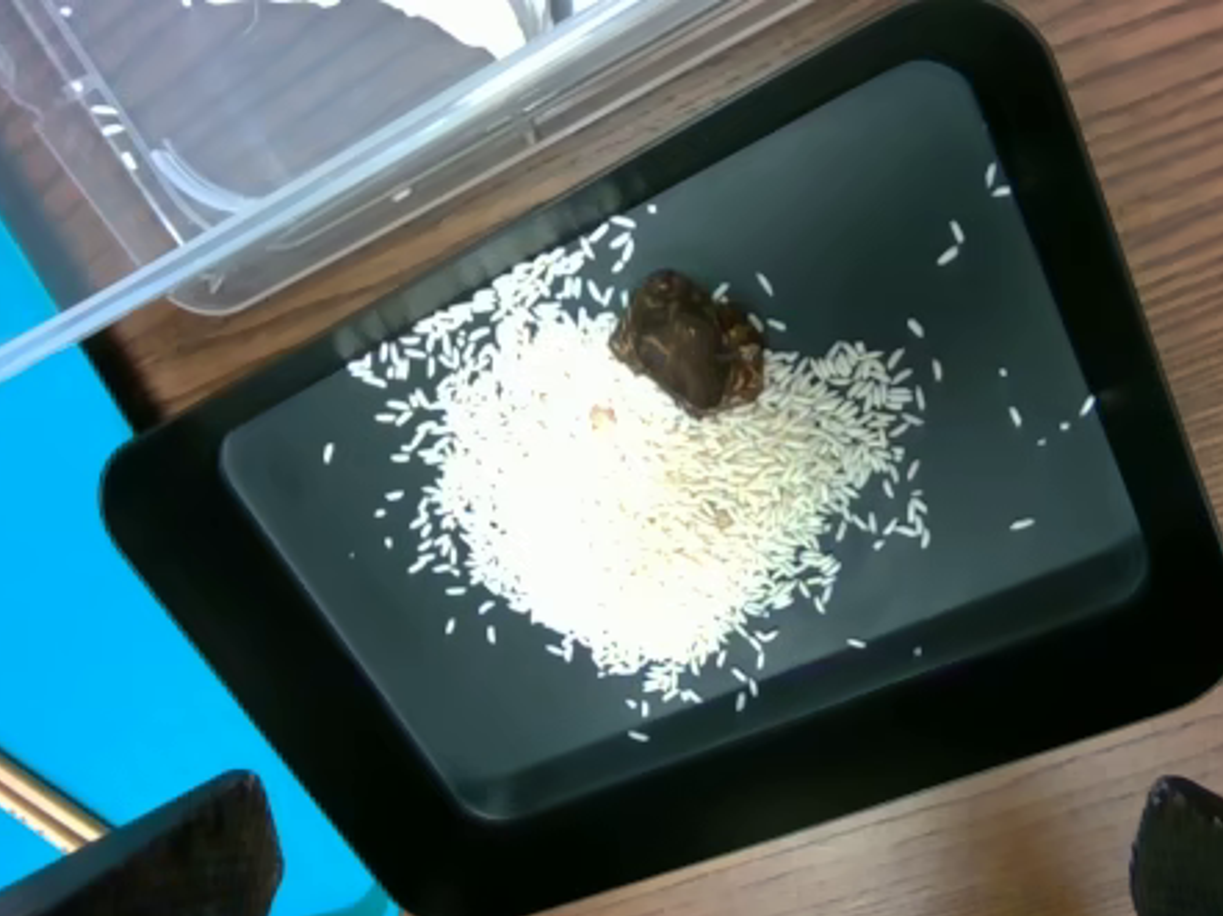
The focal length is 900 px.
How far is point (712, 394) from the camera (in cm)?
23.6
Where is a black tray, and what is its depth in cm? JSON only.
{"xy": [1050, 632], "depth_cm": 27.6}
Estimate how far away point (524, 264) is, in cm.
25.0
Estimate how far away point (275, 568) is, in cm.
29.5
